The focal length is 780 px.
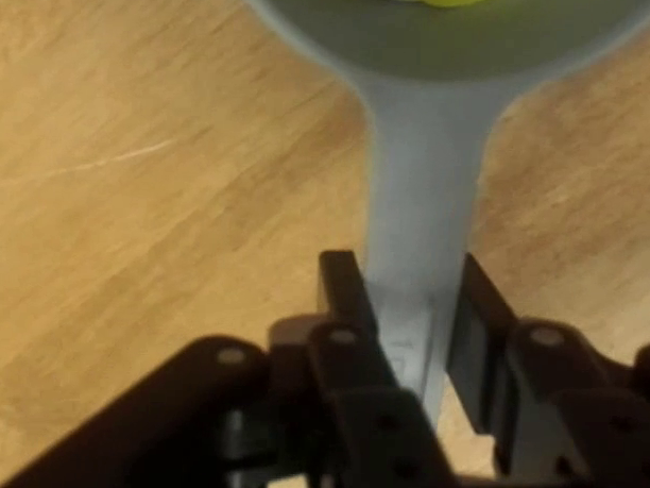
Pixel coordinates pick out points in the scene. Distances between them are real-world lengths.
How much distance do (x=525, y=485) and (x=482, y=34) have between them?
8.4 cm

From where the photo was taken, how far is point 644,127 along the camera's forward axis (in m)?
0.193

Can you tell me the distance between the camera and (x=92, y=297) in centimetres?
23.0

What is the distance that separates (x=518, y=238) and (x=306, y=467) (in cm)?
10.7

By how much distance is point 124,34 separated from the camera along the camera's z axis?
0.191 m

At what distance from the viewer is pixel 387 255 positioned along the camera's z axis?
0.506 ft

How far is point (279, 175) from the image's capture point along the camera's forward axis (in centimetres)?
20.6

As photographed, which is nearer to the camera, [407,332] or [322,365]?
[322,365]

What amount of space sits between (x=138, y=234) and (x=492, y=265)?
98 millimetres

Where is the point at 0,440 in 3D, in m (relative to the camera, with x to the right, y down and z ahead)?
(-0.111, 0.068, 0.262)

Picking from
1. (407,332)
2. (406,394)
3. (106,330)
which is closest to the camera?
(406,394)

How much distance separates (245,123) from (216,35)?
0.024m

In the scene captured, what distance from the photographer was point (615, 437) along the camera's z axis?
0.327 feet

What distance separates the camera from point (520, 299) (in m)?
0.219

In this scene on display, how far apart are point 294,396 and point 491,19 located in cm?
8.2

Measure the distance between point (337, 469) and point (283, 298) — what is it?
12.6 cm

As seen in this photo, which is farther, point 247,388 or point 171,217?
point 171,217

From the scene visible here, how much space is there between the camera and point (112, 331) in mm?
236

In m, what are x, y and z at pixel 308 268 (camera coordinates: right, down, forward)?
(-0.005, 0.007, 0.219)

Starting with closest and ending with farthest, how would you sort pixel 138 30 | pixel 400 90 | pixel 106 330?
pixel 400 90, pixel 138 30, pixel 106 330

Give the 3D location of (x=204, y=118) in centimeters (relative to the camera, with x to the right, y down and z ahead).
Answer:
(-3.1, -3.3, 20.0)

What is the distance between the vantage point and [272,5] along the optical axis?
13.0 cm
